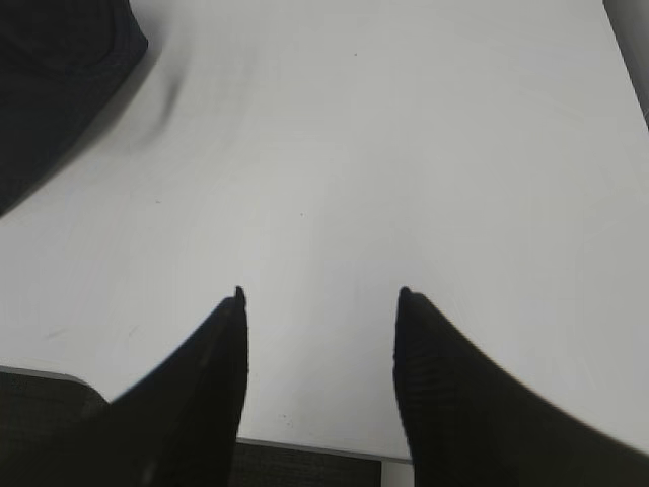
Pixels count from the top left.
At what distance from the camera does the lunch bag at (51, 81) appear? 363 millimetres
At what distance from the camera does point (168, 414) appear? 72 millimetres
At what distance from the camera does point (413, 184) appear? 434 millimetres
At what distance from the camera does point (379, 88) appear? 499 millimetres
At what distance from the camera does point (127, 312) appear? 351 millimetres
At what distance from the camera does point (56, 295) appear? 354 millimetres
